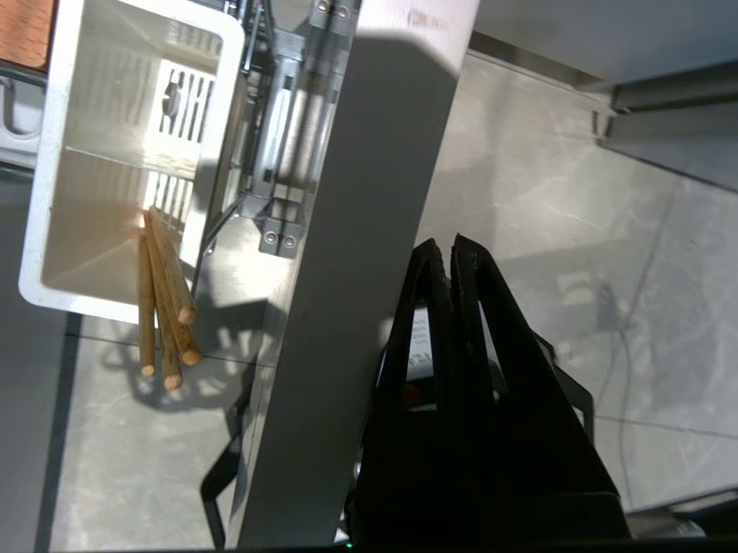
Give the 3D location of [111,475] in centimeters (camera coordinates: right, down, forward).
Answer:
(-45.9, 35.4, 91.8)

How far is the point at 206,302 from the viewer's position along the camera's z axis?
866mm

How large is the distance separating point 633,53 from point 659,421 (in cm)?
84.5

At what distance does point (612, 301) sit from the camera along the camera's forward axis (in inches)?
39.68

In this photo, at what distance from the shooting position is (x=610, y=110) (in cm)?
89.1

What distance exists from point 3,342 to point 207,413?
36.9 centimetres

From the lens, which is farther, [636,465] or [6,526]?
[636,465]

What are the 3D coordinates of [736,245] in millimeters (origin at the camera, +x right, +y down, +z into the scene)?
(796, -69, 1014)

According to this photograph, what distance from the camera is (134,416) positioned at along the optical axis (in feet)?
2.930

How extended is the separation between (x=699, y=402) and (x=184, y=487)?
1128 millimetres

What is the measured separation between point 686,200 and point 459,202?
491mm

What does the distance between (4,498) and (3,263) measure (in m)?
0.374

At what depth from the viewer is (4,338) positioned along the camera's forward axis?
0.596 meters

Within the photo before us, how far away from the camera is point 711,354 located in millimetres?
1073

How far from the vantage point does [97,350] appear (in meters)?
0.864

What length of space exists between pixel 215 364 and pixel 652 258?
0.886 meters

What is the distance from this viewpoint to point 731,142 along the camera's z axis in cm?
61.2

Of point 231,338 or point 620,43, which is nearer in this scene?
point 620,43

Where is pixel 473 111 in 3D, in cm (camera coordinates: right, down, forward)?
(18.9, -30.0, 89.2)

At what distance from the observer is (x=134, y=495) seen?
3.057 feet

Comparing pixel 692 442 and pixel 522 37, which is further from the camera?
pixel 692 442
